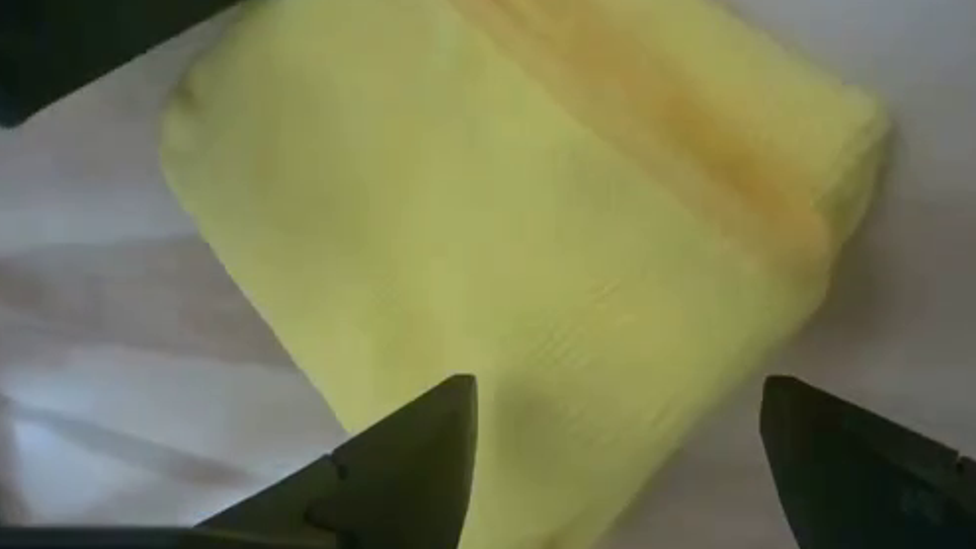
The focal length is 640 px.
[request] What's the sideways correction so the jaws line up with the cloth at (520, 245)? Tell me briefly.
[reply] Estimate: 18 mm to the left.
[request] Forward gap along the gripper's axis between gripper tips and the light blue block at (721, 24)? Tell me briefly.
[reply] This photo doesn't show any light blue block.
